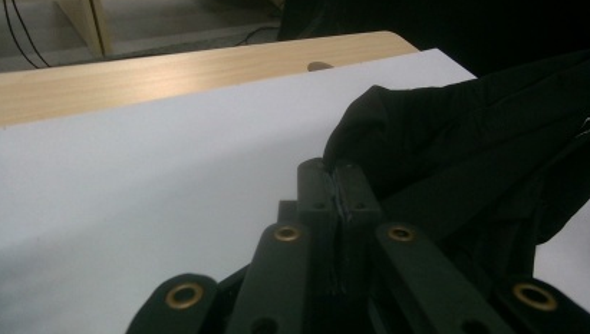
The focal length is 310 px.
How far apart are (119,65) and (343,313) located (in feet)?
1.220

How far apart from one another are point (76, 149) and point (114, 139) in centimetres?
2.7

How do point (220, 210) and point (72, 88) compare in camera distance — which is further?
point (72, 88)

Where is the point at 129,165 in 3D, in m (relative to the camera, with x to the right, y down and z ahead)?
(-0.130, -0.001, 0.244)

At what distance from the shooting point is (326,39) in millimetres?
515

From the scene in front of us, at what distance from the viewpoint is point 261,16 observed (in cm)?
184.7

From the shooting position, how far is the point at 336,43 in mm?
512

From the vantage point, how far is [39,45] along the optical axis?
123.5 cm

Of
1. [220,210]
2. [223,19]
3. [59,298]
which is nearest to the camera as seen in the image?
[59,298]

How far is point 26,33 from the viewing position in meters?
1.215

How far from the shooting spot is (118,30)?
1.418m

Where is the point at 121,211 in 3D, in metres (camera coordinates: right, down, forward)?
(-0.123, 0.031, 0.220)

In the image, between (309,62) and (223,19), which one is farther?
(223,19)

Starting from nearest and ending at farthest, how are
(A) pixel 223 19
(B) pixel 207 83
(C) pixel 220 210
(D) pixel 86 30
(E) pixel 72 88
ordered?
1. (C) pixel 220 210
2. (E) pixel 72 88
3. (B) pixel 207 83
4. (D) pixel 86 30
5. (A) pixel 223 19

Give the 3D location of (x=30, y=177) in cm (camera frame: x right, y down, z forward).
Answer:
(-18.6, 0.7, 21.9)

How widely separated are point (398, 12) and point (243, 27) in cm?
92.9

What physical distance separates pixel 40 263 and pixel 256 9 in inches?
78.30

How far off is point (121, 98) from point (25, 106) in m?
0.077

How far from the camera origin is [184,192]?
0.792 ft

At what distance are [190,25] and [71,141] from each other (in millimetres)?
1574

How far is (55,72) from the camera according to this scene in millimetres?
316

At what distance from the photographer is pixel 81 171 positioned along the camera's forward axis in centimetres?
23.1

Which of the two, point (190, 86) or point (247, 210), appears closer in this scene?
point (247, 210)
